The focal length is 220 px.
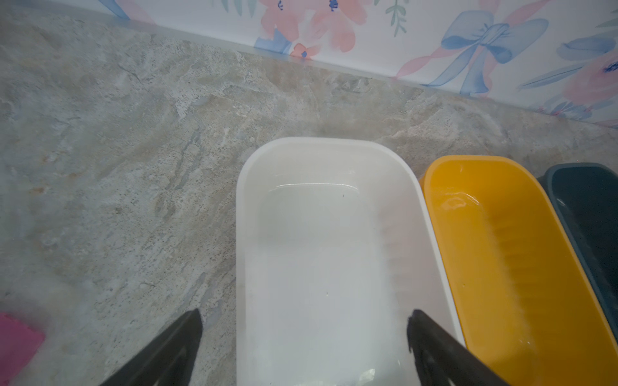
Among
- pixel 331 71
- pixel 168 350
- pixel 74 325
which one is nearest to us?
pixel 168 350

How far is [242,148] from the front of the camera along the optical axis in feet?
0.802

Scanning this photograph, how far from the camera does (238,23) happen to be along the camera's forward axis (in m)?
0.293

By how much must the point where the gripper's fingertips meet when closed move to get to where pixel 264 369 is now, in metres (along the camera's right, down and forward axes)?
(-0.032, 0.083, 0.086)

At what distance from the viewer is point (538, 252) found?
241 mm

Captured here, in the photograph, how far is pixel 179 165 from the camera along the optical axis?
222 millimetres

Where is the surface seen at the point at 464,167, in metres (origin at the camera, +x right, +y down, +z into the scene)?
(0.179, -0.032, 0.240)

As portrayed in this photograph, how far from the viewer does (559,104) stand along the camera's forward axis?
0.433m

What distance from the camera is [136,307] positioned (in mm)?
177

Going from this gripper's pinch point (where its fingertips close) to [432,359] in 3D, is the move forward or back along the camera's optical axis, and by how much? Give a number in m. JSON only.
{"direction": "back", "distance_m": 0.018}

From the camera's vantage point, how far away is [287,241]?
219 millimetres

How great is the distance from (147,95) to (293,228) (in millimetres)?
211

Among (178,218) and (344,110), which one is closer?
(178,218)

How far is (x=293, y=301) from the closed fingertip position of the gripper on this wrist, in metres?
0.116

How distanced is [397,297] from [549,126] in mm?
464

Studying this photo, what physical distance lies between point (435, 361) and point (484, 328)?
239mm

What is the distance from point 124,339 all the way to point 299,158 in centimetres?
19.7

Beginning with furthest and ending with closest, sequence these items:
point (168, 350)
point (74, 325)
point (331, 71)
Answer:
1. point (331, 71)
2. point (74, 325)
3. point (168, 350)

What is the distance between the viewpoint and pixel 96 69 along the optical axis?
0.234 metres

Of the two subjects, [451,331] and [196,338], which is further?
[451,331]

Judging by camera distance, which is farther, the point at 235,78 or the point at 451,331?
the point at 235,78

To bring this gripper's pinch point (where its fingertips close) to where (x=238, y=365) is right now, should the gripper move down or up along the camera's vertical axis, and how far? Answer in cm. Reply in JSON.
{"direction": "down", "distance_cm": 4.0}

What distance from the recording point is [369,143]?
203mm

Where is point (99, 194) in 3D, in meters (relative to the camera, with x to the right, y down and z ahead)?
(-0.186, -0.004, 0.197)

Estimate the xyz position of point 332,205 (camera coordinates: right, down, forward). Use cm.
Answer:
(3.1, 0.7, 24.2)

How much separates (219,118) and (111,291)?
0.183 m

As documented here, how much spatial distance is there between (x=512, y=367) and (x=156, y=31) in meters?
0.553
